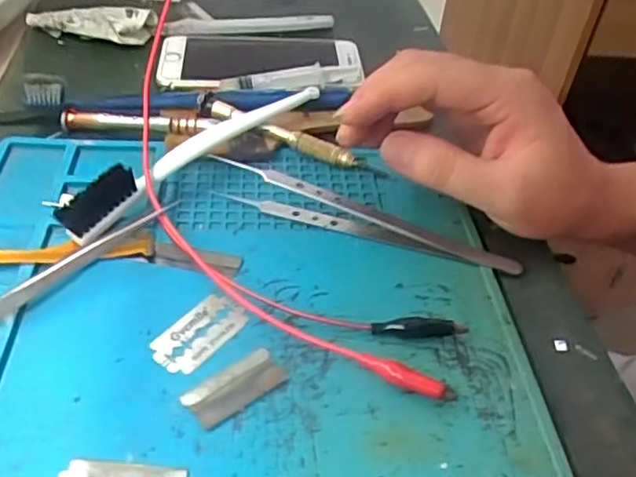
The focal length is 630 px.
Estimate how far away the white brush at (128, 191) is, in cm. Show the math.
Edges: (75, 237), (309, 87)
Actual size across the line of sight ≈ 14.5 cm
Size in the image = √((309 − 75)² + (237 − 87)²) = 278 px
Distance = focal length × actual size ÷ size in the image = 630 × 14.5 ÷ 278 = 32.9 cm
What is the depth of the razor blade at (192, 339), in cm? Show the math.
Edges: (160, 365), (236, 304)
Actual size across the line of sight ≈ 4.0 cm
Size in the image = √((236 − 160)² + (365 − 304)²) = 97 px
Distance = focal length × actual size ÷ size in the image = 630 × 4.0 ÷ 97 = 26.0 cm
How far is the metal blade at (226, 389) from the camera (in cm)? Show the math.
Edges: (193, 414), (276, 362)
Actual size across the line of sight ≈ 3.7 cm
Size in the image = √((276 − 193)² + (414 − 362)²) = 98 px
Distance = focal length × actual size ÷ size in the image = 630 × 3.7 ÷ 98 = 23.8 cm
